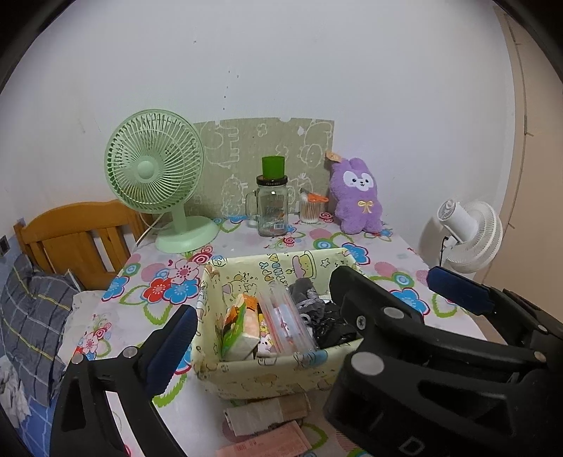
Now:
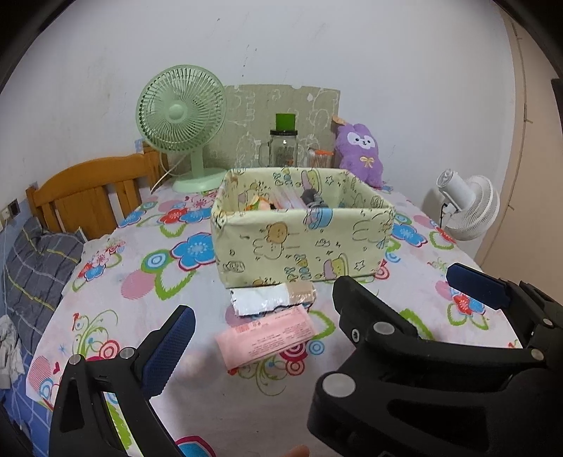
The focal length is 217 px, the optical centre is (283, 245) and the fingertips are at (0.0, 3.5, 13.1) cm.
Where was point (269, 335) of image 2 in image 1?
[265, 453]
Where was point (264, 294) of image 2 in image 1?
[258, 414]
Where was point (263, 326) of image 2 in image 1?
[258, 445]
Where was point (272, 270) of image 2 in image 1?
[264, 392]
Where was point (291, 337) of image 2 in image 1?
[285, 453]
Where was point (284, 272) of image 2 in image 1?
[277, 392]
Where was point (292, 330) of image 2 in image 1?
[287, 448]
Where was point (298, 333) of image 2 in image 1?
[292, 450]
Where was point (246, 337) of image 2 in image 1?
[243, 455]
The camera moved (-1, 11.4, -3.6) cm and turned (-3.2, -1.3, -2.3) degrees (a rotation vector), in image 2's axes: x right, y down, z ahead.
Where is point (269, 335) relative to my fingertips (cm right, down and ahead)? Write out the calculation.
Same point in image 1: (265, 453)
Lens distortion: too large to triangulate
Estimated depth ≈ 18.4 cm
Right of the camera ≈ -1.3 cm
Down from the camera ≈ 8.1 cm
Offset = (right, down, depth) - fingertips = (-1.3, 8.1, 18.4) - (0.0, 3.5, 13.1) = (-1.3, 4.6, 5.3) cm
Would the fingertips close on that exact spot? no
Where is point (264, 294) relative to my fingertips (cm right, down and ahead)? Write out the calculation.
Same point in image 1: (258, 414)
Lens distortion: too large to triangulate
Estimated depth ≈ 22.1 cm
Right of the camera = (x - centre x) × depth / focal length = (264 - 283) × 22.1 / 217 = -1.9 cm
Down from the camera = (y - centre y) × depth / focal length = (294 - 245) × 22.1 / 217 = 5.0 cm
Offset = (right, down, depth) - fingertips = (-1.9, 5.0, 22.1) - (0.0, 3.5, 13.1) = (-1.9, 1.5, 9.0) cm
Would the fingertips close on that exact spot? no
